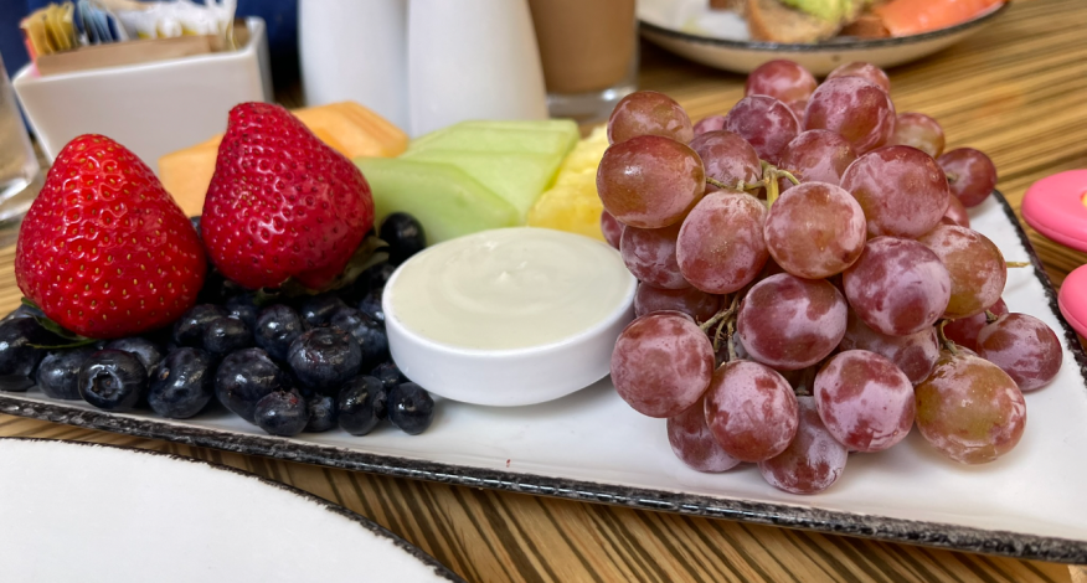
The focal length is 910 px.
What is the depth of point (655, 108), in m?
0.22
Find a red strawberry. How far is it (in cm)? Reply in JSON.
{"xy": [107, 246], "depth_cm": 24.2}
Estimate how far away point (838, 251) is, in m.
0.19
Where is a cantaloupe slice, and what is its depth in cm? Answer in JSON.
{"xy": [318, 119], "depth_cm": 34.2}
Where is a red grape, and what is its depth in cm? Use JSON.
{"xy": [897, 285], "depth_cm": 18.6}
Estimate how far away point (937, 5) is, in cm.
45.3
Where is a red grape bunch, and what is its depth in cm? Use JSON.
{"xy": [813, 280], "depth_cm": 19.4}
